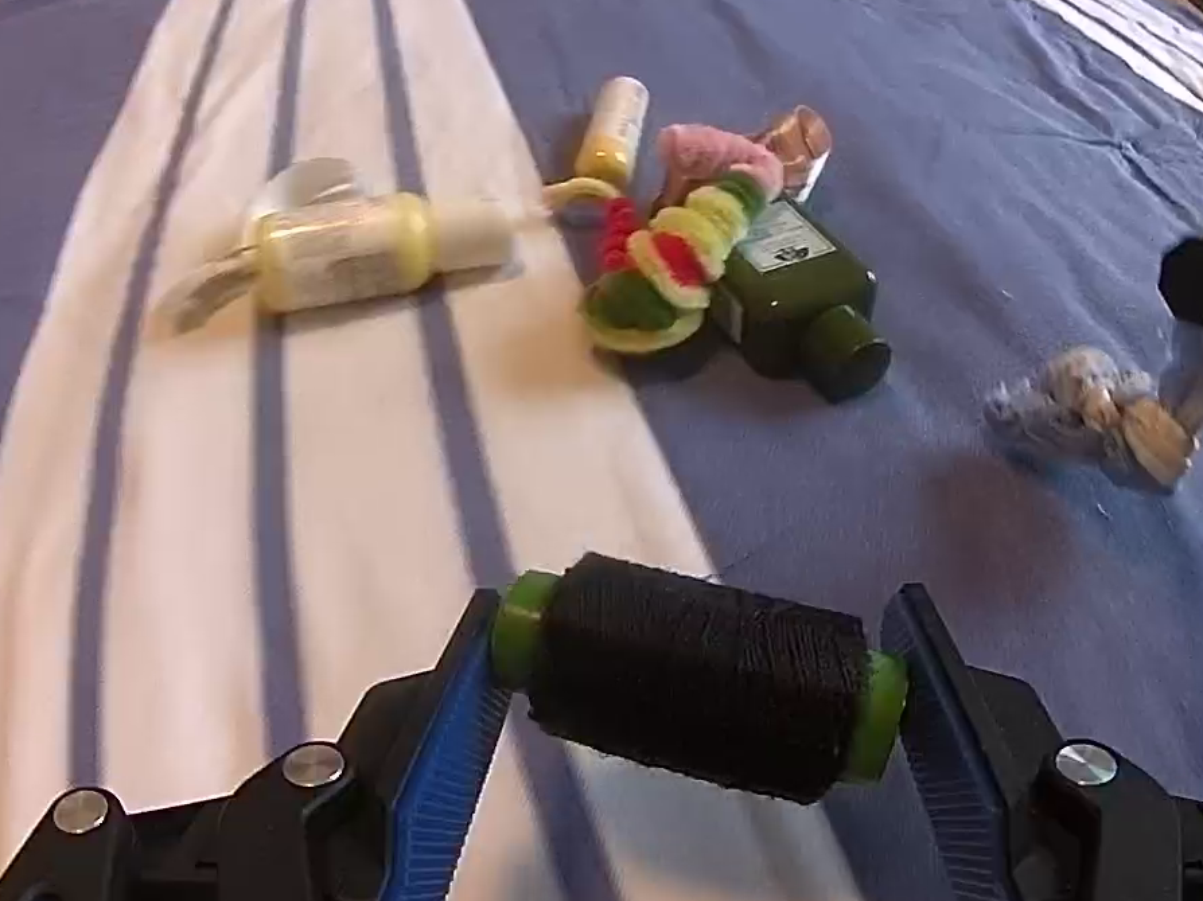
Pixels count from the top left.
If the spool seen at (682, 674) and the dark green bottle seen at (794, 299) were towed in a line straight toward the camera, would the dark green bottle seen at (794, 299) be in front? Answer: No.
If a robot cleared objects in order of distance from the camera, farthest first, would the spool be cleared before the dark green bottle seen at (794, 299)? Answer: No.
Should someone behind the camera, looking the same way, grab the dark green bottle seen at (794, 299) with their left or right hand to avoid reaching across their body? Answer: Right.
